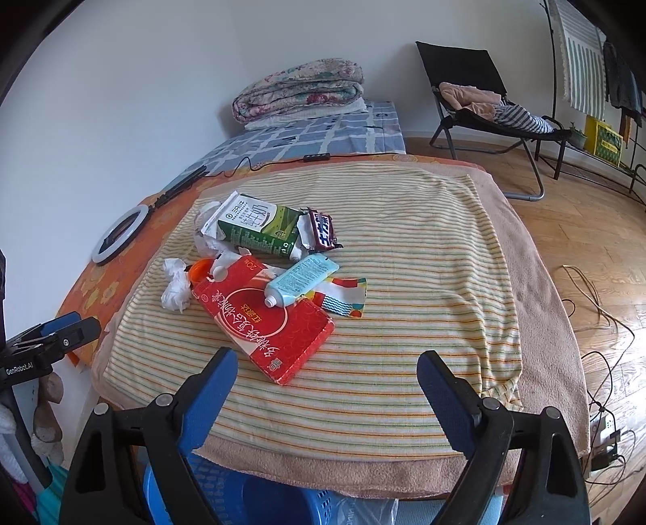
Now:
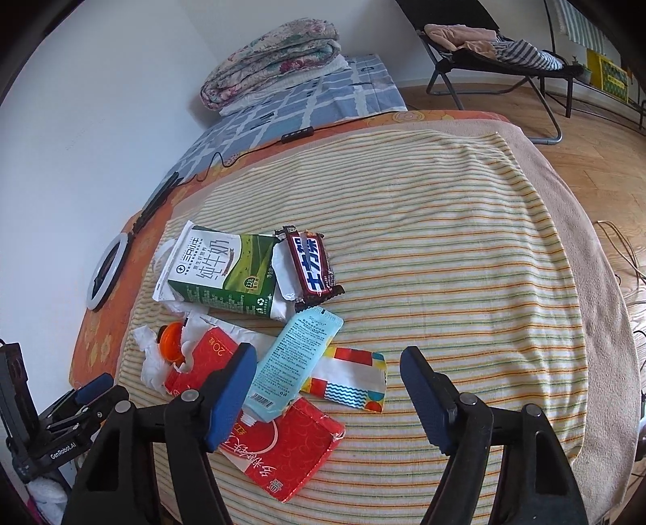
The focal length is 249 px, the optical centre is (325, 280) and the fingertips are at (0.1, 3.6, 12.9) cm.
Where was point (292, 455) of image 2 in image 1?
[295, 336]
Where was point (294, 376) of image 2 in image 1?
[306, 283]
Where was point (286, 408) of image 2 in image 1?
[297, 299]
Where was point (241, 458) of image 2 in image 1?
[251, 342]
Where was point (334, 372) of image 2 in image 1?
[330, 290]
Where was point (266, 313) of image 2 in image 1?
[287, 253]
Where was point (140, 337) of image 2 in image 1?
[169, 266]
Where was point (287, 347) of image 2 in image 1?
[302, 268]
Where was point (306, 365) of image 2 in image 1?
[314, 279]
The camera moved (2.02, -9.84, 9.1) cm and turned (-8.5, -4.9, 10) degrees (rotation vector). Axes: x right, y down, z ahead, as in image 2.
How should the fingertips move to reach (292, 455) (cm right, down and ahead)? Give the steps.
Match in image 1: (295, 336)
Lens distortion: too large to triangulate
Estimated depth ≈ 13.7 cm
Right of the camera ≈ -2.2 cm
Down from the camera ≈ 11.8 cm
From the fingertips = (right, down, depth) - fingertips = (-2.2, 11.8, 13.7) - (0.1, 3.6, 12.9) = (-2.3, 8.2, 0.8) cm
Between the fingers? no
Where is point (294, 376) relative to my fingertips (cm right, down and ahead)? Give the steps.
Match in image 1: (306, 283)
Lens distortion: small
With the camera's turn undone = (306, 283) rotated by (8.5, 4.9, -10) degrees = (325, 247)
Shift in y = 247 - 376 = -129 px
Pixels from centre = 247 - 280 = -33 px
Depth = (focal length · move down - pixels from centre · move ahead) / shift = (249 · (-9.84) - (-33) · 9.1) / (-129) = (-2450.16 - (-300.3)) / (-129) = -2149.86 / (-129) = 16.7 cm
Right of the camera ≈ -2.2 cm
Down from the camera ≈ 6.8 cm
From the fingertips = (right, down, depth) - fingertips = (-2.2, 6.8, 16.7) - (0.1, 3.6, 12.9) = (-2.3, 3.2, 3.8) cm
Between the fingers? no
